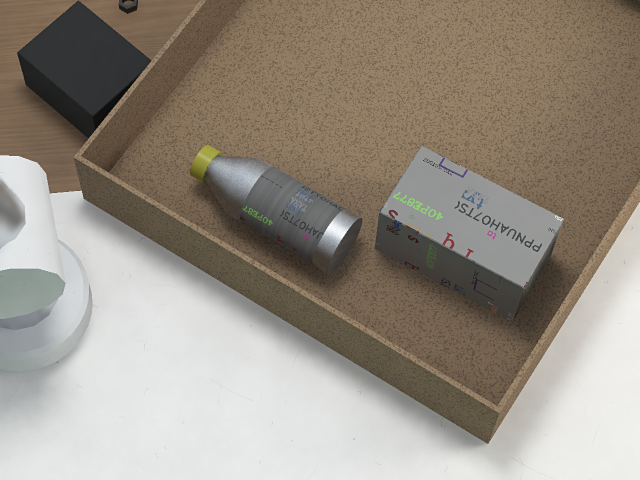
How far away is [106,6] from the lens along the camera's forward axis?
1469 millimetres

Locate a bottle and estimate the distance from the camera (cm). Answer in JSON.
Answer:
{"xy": [279, 207], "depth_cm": 132.7}

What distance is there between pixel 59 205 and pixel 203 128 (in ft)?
0.465

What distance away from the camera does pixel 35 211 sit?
3.936 feet

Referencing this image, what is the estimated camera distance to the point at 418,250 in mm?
1326

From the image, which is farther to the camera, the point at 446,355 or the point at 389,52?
the point at 389,52

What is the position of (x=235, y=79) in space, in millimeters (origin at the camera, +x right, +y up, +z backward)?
(-75, 142, -1437)

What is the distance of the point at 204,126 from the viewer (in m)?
1.416

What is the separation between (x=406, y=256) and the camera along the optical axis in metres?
1.348

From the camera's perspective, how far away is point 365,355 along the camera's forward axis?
1300 millimetres

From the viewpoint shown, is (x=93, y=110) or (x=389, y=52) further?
(x=389, y=52)

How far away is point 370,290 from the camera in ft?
4.440

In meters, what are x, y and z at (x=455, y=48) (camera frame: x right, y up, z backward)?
(0.121, 0.172, -1.456)

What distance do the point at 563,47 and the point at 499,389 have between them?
33.4 cm

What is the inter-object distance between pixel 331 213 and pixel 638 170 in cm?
28.2

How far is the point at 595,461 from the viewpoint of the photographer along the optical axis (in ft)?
4.257

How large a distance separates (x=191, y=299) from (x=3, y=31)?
0.313 metres
